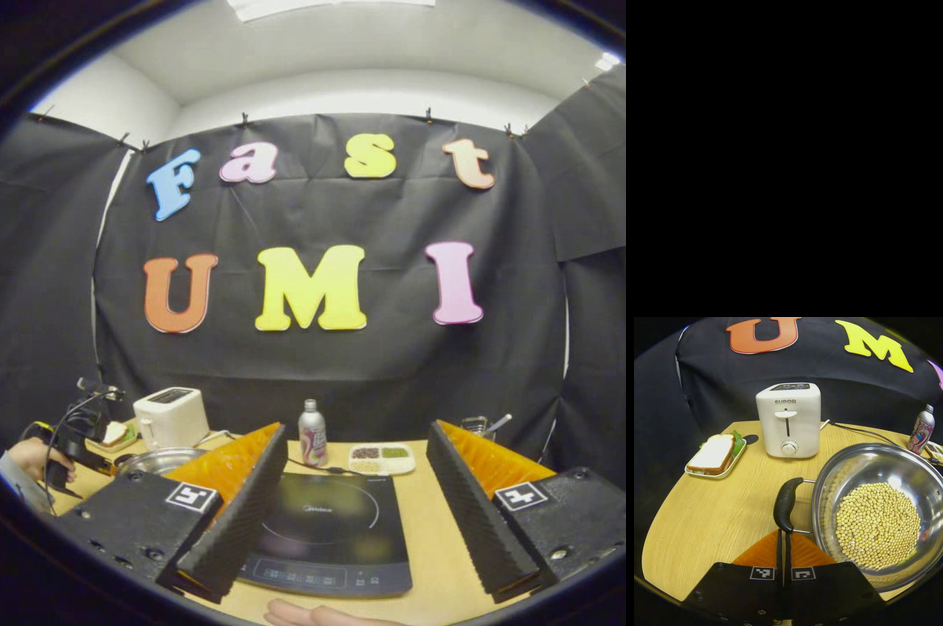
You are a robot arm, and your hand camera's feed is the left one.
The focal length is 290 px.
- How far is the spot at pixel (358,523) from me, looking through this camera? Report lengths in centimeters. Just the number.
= 31.6
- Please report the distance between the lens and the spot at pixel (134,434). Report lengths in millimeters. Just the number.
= 658
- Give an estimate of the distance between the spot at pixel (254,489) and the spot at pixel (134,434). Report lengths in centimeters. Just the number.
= 85.8
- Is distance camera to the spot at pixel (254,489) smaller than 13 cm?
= Yes.
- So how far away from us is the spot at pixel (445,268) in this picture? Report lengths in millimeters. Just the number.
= 834
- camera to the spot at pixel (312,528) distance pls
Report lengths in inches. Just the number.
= 12.3
